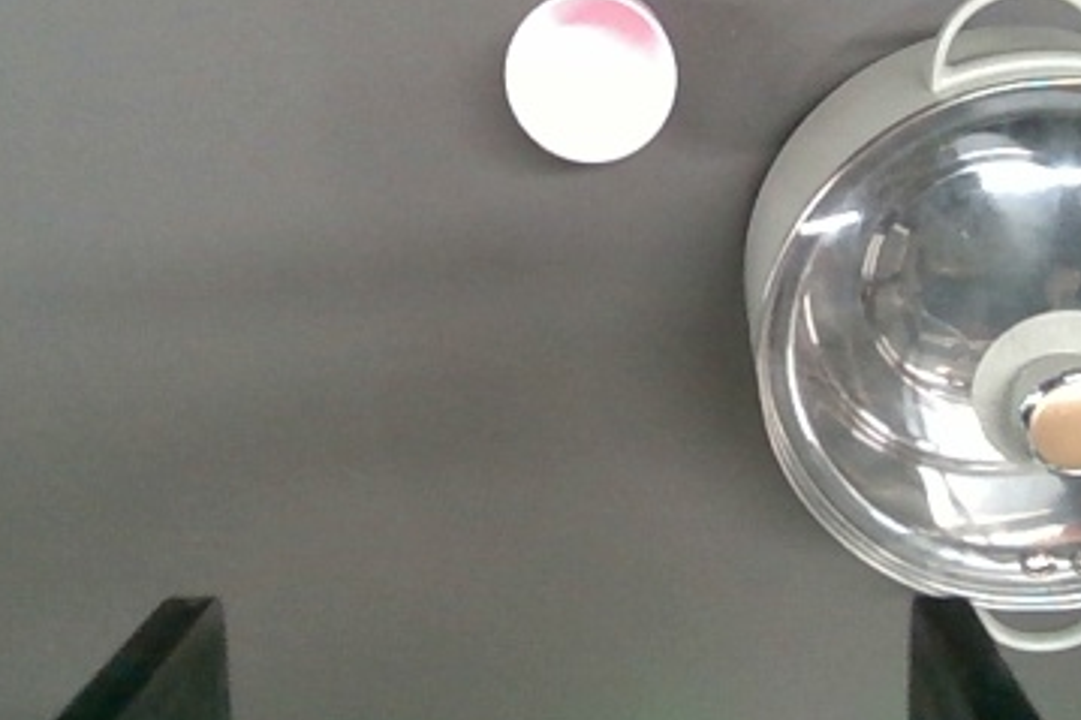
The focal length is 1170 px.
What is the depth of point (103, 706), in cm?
12.3
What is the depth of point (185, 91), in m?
0.619
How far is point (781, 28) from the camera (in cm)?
58.4
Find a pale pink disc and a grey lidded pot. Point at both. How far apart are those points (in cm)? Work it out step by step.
Pale pink disc: pixel (594, 76), depth ≈ 53.0 cm
Grey lidded pot: pixel (1040, 369), depth ≈ 43.8 cm
Gap in the image plane ≈ 20.9 cm
Depth gap = 53.0 − 43.8 = 9.2 cm
Distance = √(gap in the image plane² + depth gap²) = √(20.9² + 9.2²) = 22.8 cm
